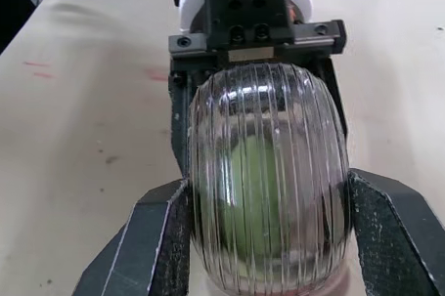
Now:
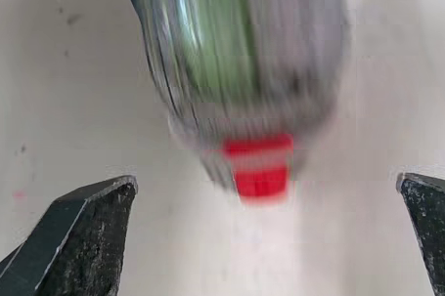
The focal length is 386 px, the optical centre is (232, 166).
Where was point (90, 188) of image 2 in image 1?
on the gripper
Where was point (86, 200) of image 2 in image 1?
on the gripper
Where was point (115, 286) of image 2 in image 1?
on the gripper
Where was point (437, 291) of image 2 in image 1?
on the gripper
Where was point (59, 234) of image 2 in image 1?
on the gripper
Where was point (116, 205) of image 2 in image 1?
on the gripper
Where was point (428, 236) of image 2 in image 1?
on the gripper
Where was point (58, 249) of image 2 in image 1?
on the gripper
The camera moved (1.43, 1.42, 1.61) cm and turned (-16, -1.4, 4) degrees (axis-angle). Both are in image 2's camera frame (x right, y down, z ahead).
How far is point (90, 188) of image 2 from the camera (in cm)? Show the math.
In image 1: it moves with the camera, so can't triangulate
Depth ≈ 8.5 cm
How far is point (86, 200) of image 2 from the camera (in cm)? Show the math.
In image 1: it moves with the camera, so can't triangulate
Depth ≈ 7.4 cm
